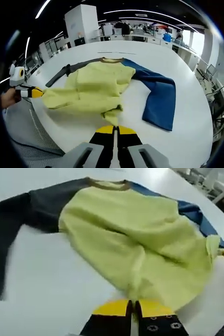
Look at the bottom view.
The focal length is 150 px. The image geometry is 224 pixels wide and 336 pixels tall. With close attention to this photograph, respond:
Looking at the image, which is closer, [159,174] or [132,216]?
[132,216]

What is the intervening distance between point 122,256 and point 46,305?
0.13m

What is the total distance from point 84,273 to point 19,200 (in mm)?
175

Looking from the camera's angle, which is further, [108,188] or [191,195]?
[191,195]

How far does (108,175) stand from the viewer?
43.7 centimetres

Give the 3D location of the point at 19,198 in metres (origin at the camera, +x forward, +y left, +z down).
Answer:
(0.219, 0.170, -0.088)

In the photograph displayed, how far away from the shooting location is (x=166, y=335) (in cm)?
6.9

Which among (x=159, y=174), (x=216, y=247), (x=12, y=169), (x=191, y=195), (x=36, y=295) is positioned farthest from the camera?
(x=159, y=174)

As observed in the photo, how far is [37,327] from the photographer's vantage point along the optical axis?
0.14 meters

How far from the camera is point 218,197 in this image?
1656 millimetres

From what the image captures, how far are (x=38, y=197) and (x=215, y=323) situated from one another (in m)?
0.40

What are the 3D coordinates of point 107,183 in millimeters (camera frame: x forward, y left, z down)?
(372, 16, -181)

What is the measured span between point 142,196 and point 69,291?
310 millimetres

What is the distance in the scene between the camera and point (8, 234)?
19.8 cm

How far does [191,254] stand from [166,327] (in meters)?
0.17

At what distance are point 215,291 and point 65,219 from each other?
302 mm

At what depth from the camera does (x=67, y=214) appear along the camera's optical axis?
257 mm

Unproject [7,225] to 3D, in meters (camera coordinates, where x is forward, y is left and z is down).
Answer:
(0.207, 0.181, -0.038)

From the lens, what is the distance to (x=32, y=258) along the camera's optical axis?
0.620 ft

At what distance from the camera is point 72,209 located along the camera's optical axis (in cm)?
26.3

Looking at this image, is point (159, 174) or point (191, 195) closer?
point (191, 195)

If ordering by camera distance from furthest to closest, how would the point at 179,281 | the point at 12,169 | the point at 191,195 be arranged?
the point at 191,195 → the point at 12,169 → the point at 179,281

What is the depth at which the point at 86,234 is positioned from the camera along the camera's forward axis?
23.7 centimetres
